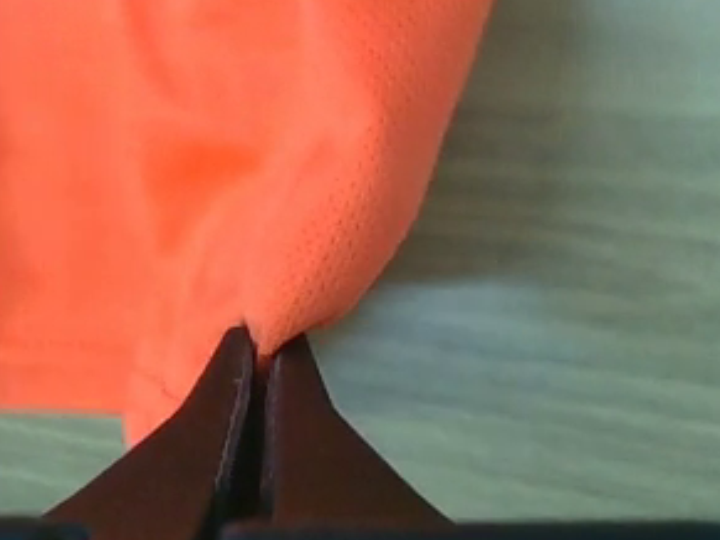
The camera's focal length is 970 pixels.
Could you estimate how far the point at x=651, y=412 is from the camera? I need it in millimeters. It's 193 mm away.
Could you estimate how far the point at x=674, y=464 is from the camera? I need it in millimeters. It's 195 mm away.
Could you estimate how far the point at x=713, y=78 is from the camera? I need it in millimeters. It's 169 mm away.
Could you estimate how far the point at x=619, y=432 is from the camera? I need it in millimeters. It's 197 mm away.
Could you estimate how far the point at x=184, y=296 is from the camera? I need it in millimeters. It's 197 mm away.
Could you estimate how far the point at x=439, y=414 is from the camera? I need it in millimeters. It's 210 mm away.
